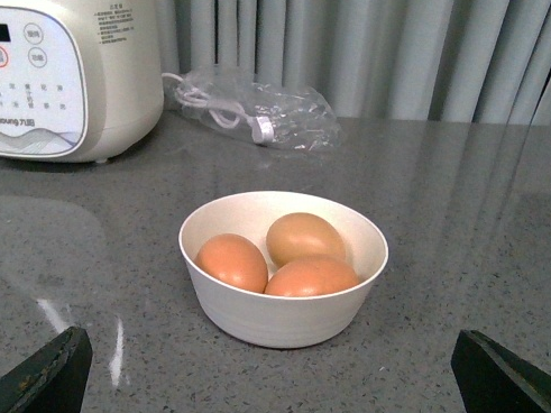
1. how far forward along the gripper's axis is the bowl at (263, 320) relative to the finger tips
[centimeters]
10.0 centimeters
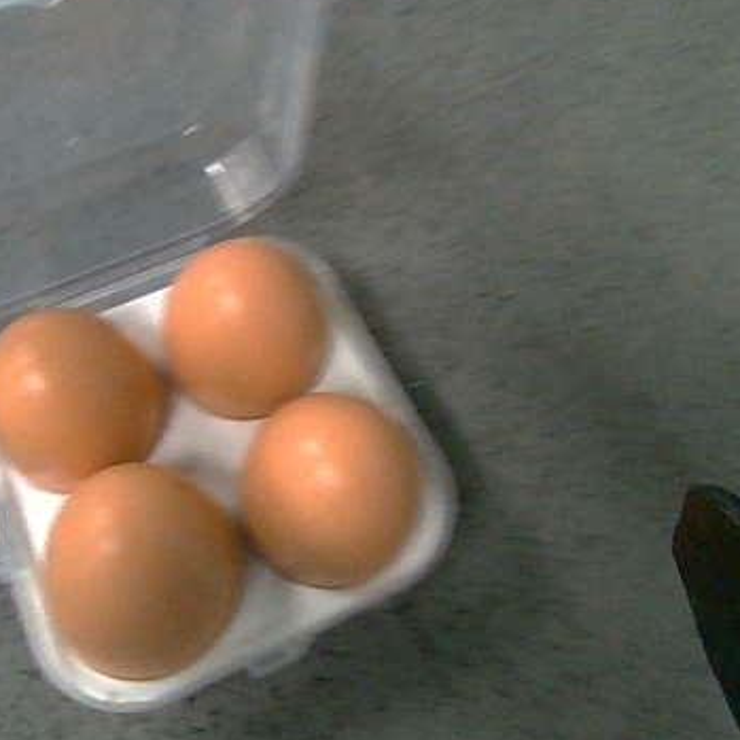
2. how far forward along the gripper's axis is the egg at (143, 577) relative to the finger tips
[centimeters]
3.7 centimeters
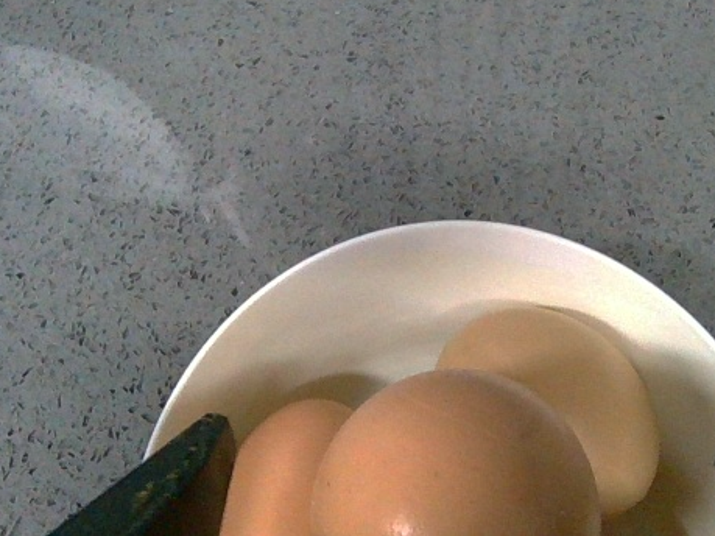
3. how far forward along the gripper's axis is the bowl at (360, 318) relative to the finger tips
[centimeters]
4.5 centimeters
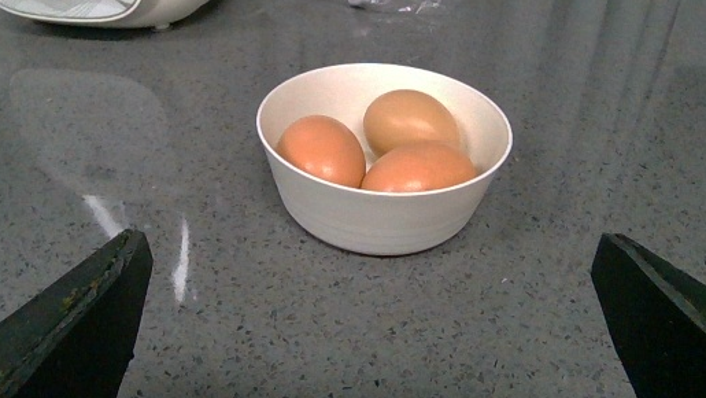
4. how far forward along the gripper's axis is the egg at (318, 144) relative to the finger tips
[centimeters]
13.6 centimeters
